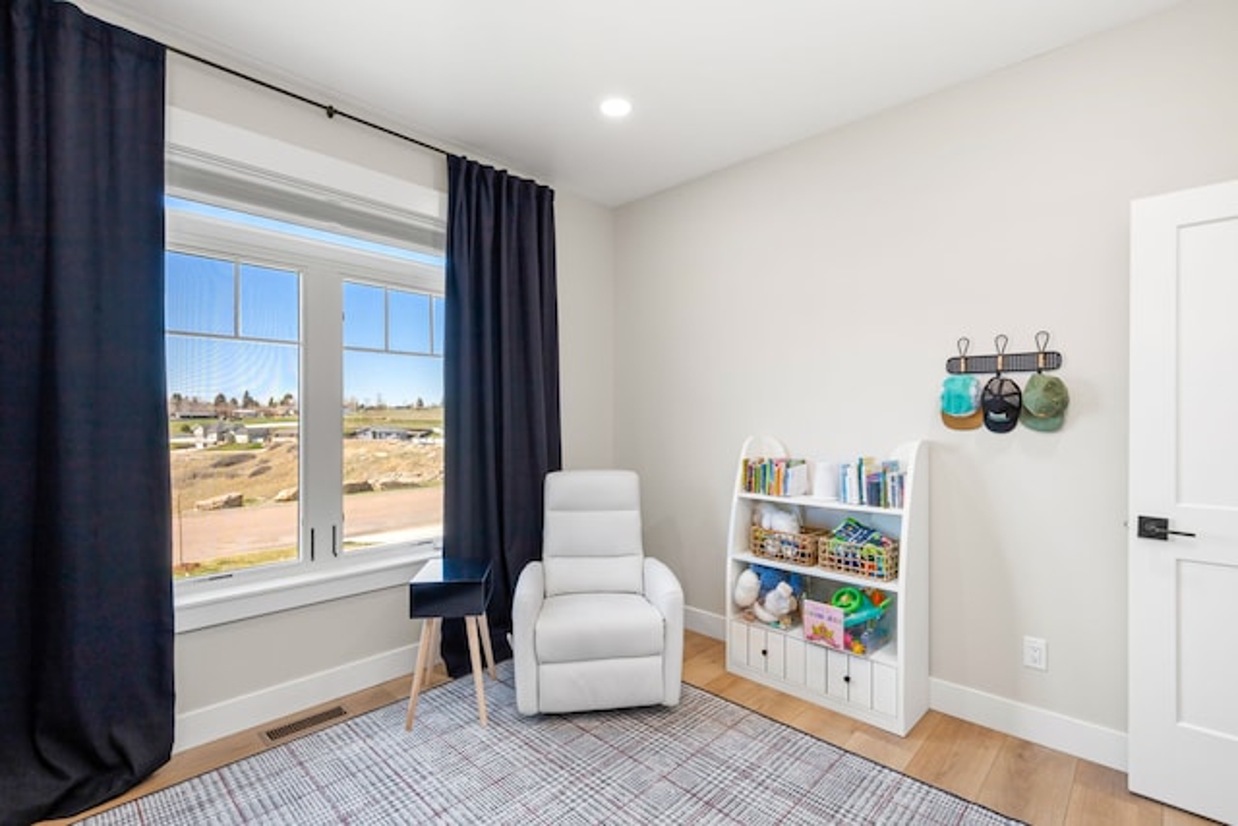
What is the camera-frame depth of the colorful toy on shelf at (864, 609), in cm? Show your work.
Edge pixels: (830, 603), (891, 603)
Actual span across the line of sight ≈ 25.7 cm
Span in pixels = 891 − 830 = 61 px
Focal length ≈ 590 px
Distance from the camera = focal length × actual span ÷ span in pixels = 590 × 25.7 ÷ 61 = 248.6 cm
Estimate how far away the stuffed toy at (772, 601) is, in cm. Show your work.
Edge pixels: (781, 581), (781, 628)
Actual span across the line of sight ≈ 21.7 cm
Span in pixels = 628 − 581 = 47 px
Distance from the camera = focal length × actual span ÷ span in pixels = 590 × 21.7 ÷ 47 = 272.4 cm
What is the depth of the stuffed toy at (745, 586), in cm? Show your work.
Edge pixels: (751, 568), (743, 609)
Actual span across the line of sight ≈ 19.6 cm
Span in pixels = √((751 − 743)² + (609 − 568)²) = 42 px
Distance from the camera = focal length × actual span ÷ span in pixels = 590 × 19.6 ÷ 42 = 275.3 cm
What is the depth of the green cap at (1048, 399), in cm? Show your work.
Edge pixels: (1044, 373), (1044, 432)
Actual span across the line of sight ≈ 21.8 cm
Span in pixels = 432 − 373 = 59 px
Distance from the camera = focal length × actual span ÷ span in pixels = 590 × 21.8 ÷ 59 = 218.0 cm
